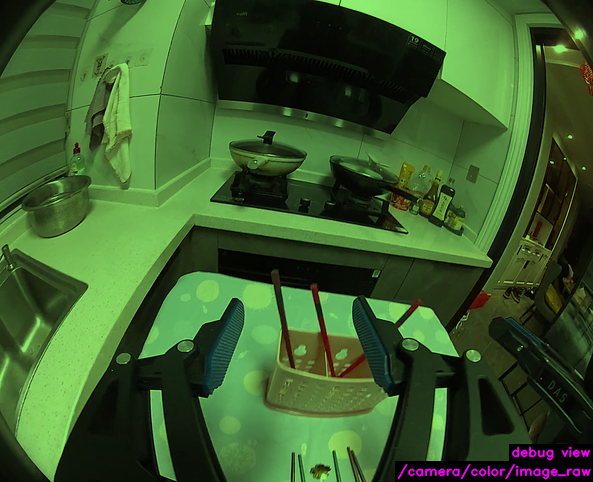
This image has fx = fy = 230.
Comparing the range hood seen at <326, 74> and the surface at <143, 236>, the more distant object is the range hood seen at <326, 74>.
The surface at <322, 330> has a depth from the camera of 10.2 in.
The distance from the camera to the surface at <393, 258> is 30.8 in.
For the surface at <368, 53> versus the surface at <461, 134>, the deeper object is the surface at <461, 134>.
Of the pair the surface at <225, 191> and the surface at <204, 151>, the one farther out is the surface at <204, 151>.
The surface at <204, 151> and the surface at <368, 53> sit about 34.2 in from each other.
